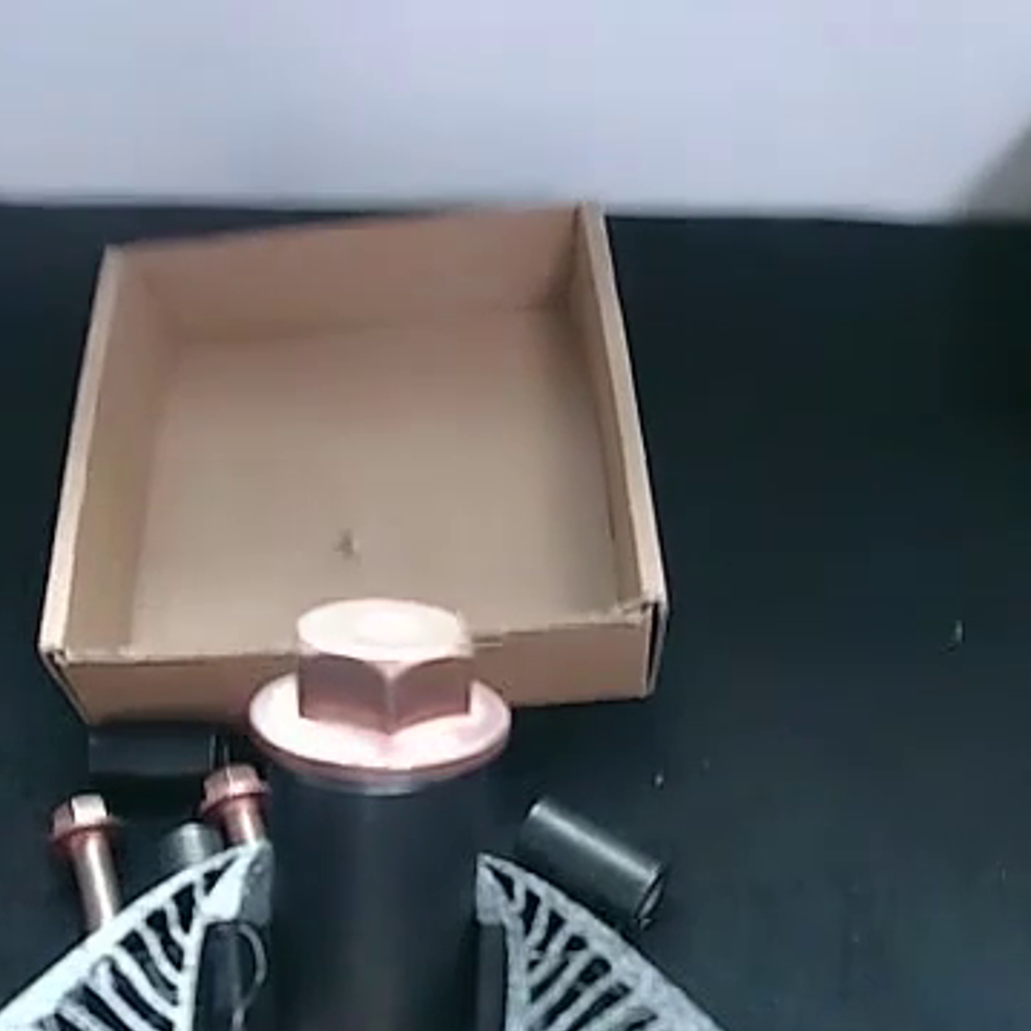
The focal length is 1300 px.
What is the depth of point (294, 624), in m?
0.387
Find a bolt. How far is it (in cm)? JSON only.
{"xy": [81, 819], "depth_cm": 34.1}
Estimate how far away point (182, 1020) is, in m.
0.105
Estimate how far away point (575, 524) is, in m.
0.392
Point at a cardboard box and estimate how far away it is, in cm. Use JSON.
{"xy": [348, 409], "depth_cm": 43.0}
